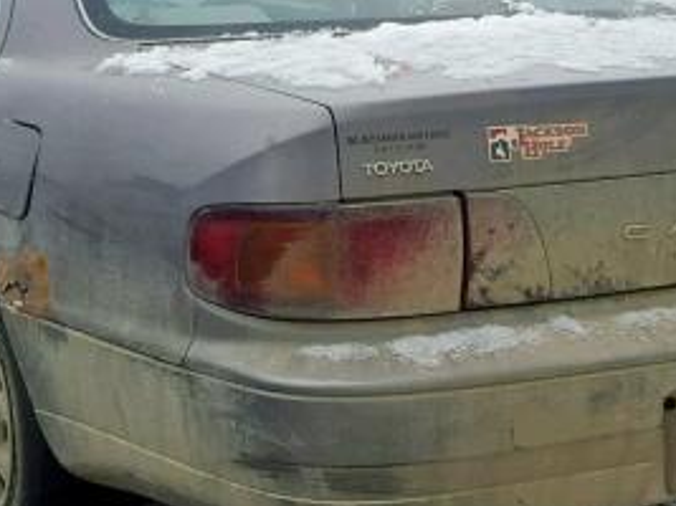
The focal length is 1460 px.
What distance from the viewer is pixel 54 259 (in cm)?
271

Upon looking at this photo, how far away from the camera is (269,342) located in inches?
92.0

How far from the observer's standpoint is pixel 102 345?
8.52 ft

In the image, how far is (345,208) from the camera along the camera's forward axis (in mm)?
2305

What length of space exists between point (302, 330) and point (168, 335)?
0.25 metres

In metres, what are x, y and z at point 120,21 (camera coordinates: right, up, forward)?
(-0.45, 0.48, 2.97)

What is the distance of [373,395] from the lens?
227 centimetres

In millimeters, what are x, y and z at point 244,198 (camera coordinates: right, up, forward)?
(-149, 87, 2327)

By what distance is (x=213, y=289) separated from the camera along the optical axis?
237 centimetres

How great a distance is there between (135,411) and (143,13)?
91 centimetres

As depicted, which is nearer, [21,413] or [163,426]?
[163,426]

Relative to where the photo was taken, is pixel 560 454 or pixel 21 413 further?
pixel 21 413

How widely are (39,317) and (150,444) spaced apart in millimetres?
394

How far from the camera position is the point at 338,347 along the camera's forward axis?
91.1 inches

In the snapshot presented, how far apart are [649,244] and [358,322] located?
55 centimetres

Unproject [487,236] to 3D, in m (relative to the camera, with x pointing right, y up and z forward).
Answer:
(0.24, 0.03, 2.38)

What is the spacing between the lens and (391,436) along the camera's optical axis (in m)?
2.28

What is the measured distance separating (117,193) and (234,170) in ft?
0.98

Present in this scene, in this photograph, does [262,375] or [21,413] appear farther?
[21,413]

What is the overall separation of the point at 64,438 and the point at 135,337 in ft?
1.20

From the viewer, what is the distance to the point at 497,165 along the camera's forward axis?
2.38m
